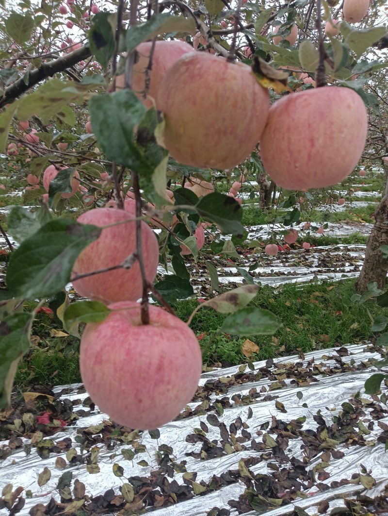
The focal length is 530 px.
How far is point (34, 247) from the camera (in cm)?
33.9
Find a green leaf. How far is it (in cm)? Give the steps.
Position in the image: (48, 258)
Endpoints: (13, 291), (85, 224)
Size in the image = sqrt((85 - 13)**2 + (291 - 224)**2) = 98 px
True size ~ 6.3 cm
Depth = focal length * true size / size in the image = 530 * 6.3 / 98 = 34.1 cm
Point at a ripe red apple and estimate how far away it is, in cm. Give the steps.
Position in the image: (140, 365)
Endpoints: (101, 323), (180, 409)
Size in the image = sqrt((180 - 101)**2 + (409 - 323)**2) = 117 px
True size ~ 8.3 cm
Depth = focal length * true size / size in the image = 530 * 8.3 / 117 = 37.6 cm
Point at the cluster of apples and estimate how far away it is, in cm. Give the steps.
Position in the image: (249, 119)
Endpoints: (119, 77), (360, 156)
Size in the image = sqrt((360 - 119)**2 + (156 - 77)**2) = 254 px
True size ~ 19.5 cm
Depth = focal length * true size / size in the image = 530 * 19.5 / 254 = 40.7 cm
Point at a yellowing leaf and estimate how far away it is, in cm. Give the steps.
Position in the image: (269, 75)
Endpoints: (253, 63), (290, 91)
Size in the image = sqrt((290 - 253)**2 + (91 - 63)**2) = 46 px
True size ~ 3.3 cm
Depth = focal length * true size / size in the image = 530 * 3.3 / 46 = 38.0 cm
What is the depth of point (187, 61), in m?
0.39
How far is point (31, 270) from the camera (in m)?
0.34
